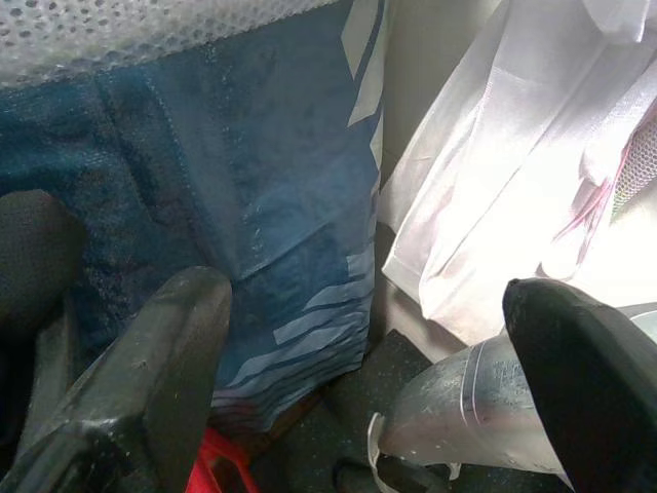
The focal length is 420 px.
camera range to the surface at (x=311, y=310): 51.3 cm
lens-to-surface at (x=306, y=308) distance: 50.1 cm
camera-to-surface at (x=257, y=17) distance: 26.6 cm
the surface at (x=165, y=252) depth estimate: 31.6 cm
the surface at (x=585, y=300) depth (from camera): 8.0 cm
